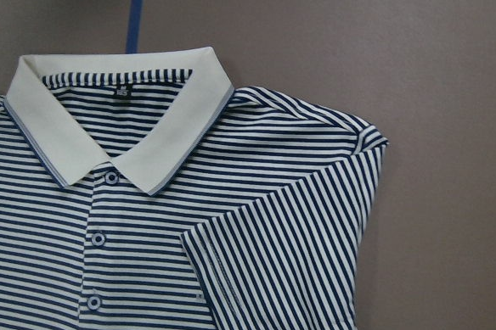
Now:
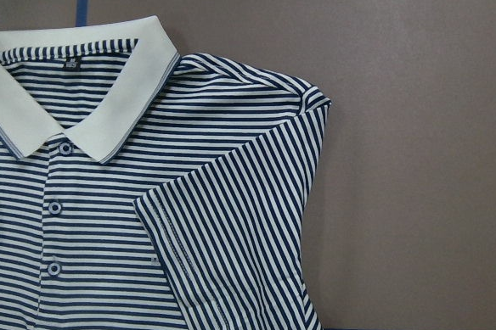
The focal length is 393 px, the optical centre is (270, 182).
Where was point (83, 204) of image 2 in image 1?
[128, 235]
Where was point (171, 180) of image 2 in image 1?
[221, 214]
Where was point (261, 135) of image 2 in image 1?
[315, 172]
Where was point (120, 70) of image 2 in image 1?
[171, 100]
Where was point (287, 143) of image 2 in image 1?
[343, 182]
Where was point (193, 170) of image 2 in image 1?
[243, 205]
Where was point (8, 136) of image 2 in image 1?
[51, 162]
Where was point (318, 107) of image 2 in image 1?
[376, 146]
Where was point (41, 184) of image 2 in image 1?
[84, 214]
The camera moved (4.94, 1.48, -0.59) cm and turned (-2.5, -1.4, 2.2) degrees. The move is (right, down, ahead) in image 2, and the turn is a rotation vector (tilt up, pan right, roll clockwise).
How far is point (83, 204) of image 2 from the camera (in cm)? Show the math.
Match in image 1: (128, 235)
Lens distortion: small
With the camera's turn undone = (128, 235) rotated by (2.5, 1.4, -2.2) degrees = (141, 222)
Shift in x = 141 − 83 = 58 px
Pixels from centre = 141 − 270 = -129 px
Depth = (focal length × move right − pixels from centre × move ahead) / shift = (393 × 4.94 − (-129) × (-0.59)) / 58 = (1941.42 − 76.11) / 58 = 1865.31 / 58 = 32.2 cm
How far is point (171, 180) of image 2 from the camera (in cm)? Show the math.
Match in image 1: (221, 214)
Lens distortion: small
With the camera's turn undone = (221, 214) rotated by (2.5, 1.4, -2.2) degrees = (232, 198)
Shift in x = 232 − 171 = 61 px
Pixels from centre = 232 − 270 = -38 px
Depth = (focal length × move right − pixels from centre × move ahead) / shift = (393 × 4.94 − (-38) × (-0.59)) / 61 = (1941.42 − 22.42) / 61 = 1919 / 61 = 31.5 cm
